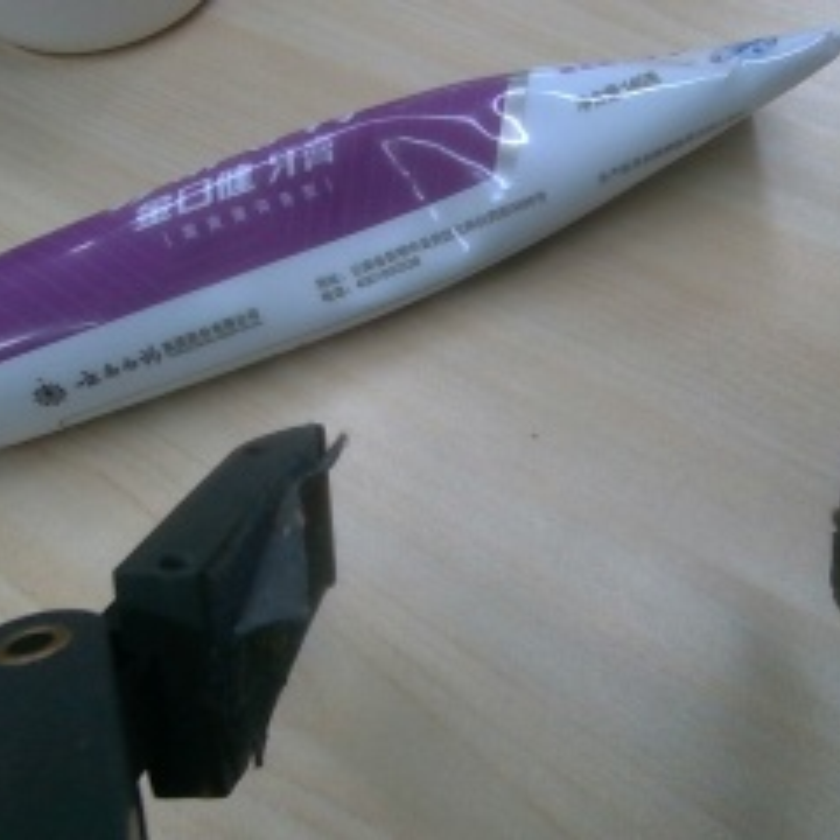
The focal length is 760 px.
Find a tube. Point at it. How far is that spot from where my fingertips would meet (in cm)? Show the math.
Where the fingertips would meet: at (573, 464), depth ≈ 11.2 cm
Tube: at (351, 218), depth ≈ 13.9 cm
Forward = object depth − fingertip depth = 13.9 − 11.2 = 2.7 cm
Right of the fingertips ≈ -3.8 cm
Down from the fingertips ≈ -4.3 cm
Distance = √(forward² + right² + down²) = √(2.7² + (-3.8)² + (-4.3)²) = 6.3 cm
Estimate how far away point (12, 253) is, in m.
0.13
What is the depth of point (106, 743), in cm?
5.2
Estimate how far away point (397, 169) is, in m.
0.14
